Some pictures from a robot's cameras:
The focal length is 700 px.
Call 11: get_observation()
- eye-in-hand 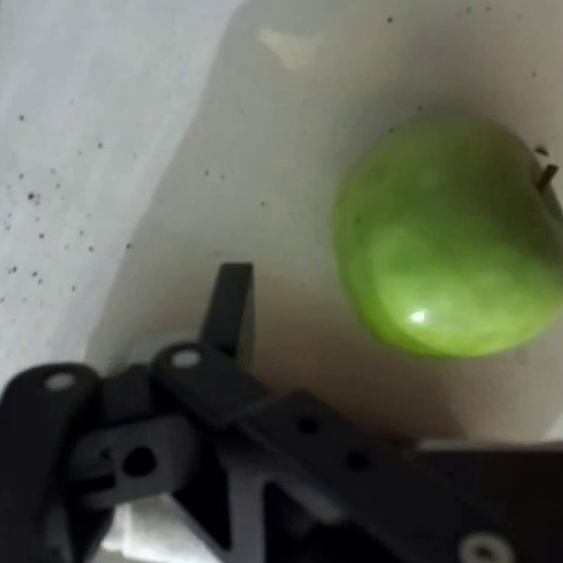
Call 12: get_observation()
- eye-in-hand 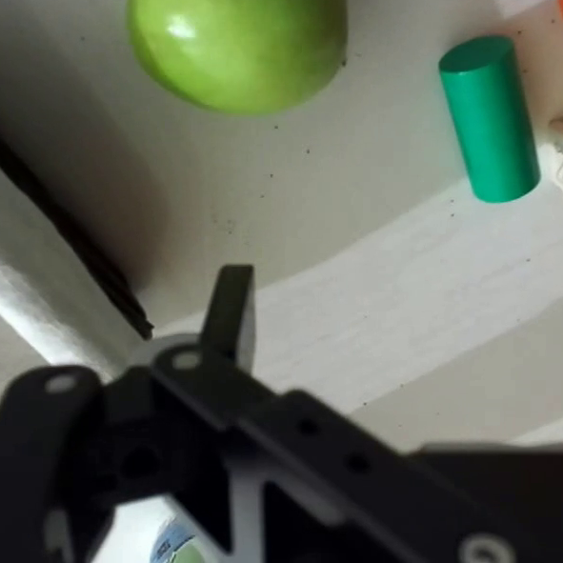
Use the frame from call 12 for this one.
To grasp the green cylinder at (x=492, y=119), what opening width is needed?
approximately 28mm
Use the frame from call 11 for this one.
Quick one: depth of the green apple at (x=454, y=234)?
approximately 190mm
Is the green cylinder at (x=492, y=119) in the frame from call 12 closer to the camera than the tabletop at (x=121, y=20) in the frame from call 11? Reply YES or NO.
NO
